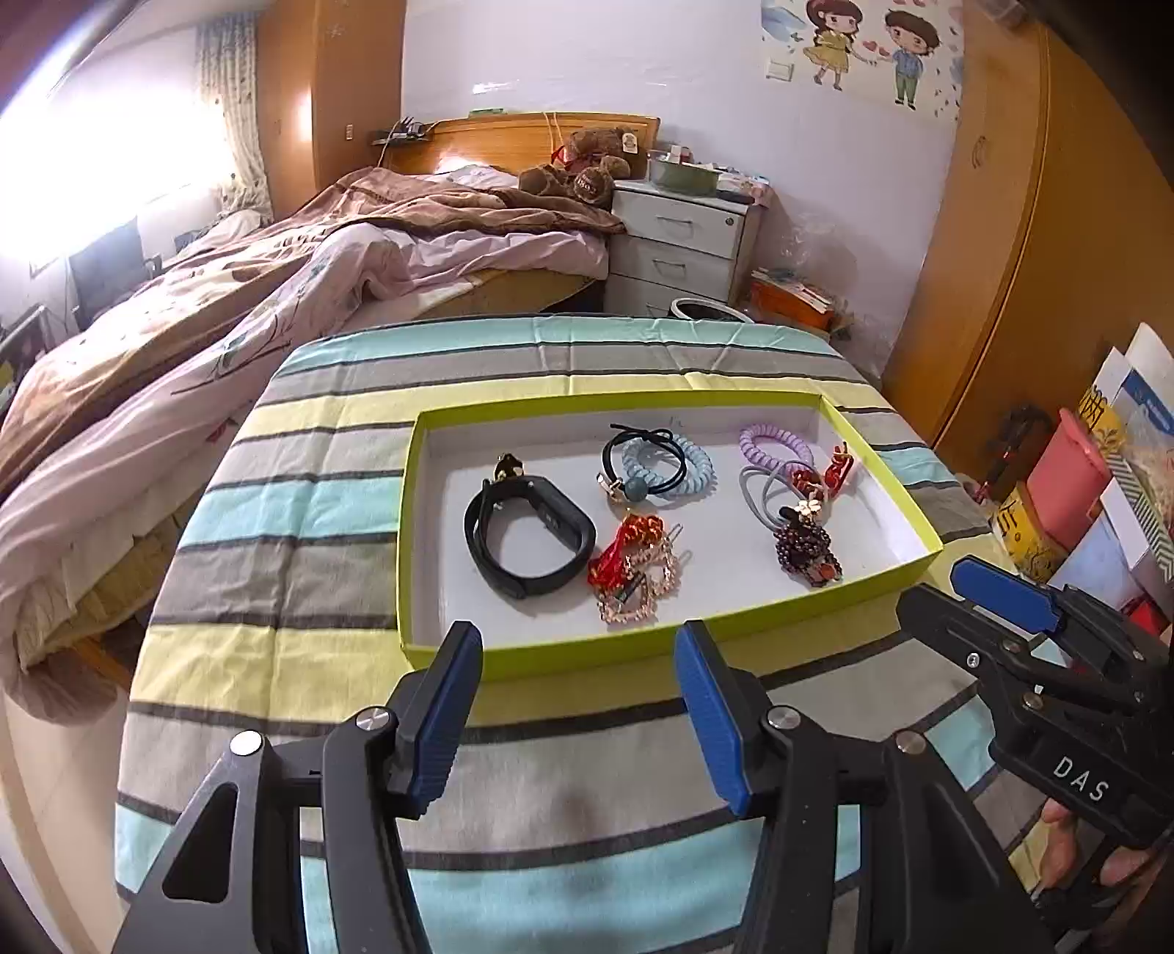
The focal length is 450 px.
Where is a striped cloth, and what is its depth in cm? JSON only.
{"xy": [580, 829], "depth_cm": 13.4}
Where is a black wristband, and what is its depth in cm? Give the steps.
Position in the image: (552, 505)
Endpoints: (484, 578), (562, 493)
Apparent span = √((562 − 484)² + (578 − 493)²) = 115 px
Physical span ≈ 5.5 cm
Distance from the camera = focal length × physical span ÷ apparent span = 450 × 5.5 ÷ 115 = 21.5 cm
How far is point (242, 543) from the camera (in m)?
0.198
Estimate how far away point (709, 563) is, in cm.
21.9
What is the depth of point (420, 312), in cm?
75.4
